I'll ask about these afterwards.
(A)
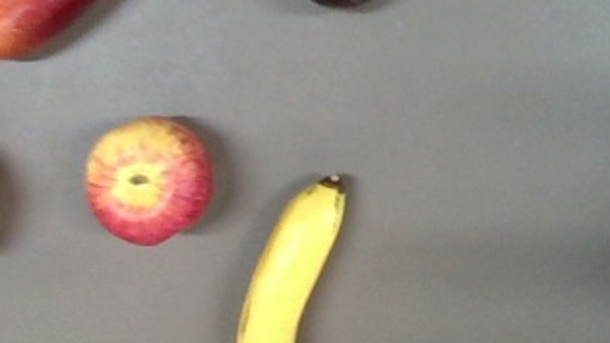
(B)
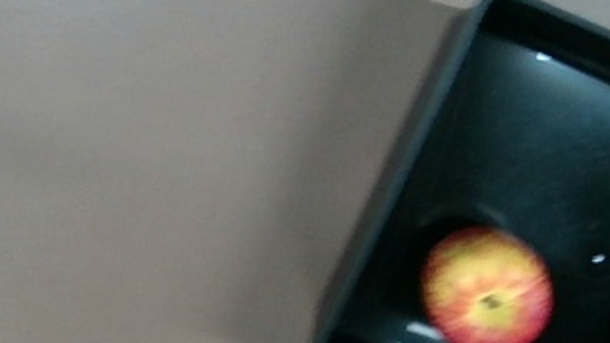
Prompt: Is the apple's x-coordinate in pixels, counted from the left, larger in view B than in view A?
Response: yes

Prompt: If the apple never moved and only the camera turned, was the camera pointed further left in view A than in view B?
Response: no

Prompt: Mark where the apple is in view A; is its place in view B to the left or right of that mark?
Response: right

